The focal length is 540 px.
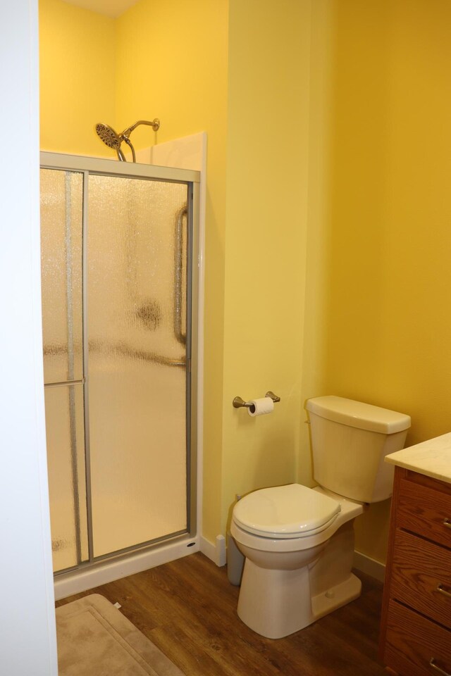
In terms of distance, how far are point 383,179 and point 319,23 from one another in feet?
2.79

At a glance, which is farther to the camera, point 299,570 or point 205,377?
point 205,377

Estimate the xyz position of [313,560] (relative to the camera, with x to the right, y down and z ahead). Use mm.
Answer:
(342, 866, 2086)

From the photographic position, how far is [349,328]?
2.50m

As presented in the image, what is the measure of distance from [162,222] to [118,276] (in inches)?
13.1

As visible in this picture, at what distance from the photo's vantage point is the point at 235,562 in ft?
7.79

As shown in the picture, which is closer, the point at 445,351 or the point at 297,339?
the point at 445,351

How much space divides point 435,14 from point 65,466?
91.2 inches

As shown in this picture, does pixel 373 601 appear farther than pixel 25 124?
Yes

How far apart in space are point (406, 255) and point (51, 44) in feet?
7.45

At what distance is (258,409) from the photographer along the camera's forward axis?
2.46 metres

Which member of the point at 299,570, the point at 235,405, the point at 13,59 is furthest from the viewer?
the point at 235,405

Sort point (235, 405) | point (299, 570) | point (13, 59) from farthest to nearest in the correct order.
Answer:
point (235, 405), point (299, 570), point (13, 59)

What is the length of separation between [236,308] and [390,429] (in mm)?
859

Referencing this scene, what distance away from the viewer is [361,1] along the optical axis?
232 cm

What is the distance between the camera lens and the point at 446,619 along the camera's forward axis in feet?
5.23

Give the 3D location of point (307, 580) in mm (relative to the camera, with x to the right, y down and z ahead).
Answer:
(325, 962, 2123)

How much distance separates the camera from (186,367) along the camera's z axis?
2.57m

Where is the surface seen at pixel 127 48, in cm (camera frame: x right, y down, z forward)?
(-56, -165, 305)

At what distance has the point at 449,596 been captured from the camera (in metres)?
1.57

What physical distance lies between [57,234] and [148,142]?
104 cm

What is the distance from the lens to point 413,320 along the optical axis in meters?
2.22

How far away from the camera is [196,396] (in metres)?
2.59
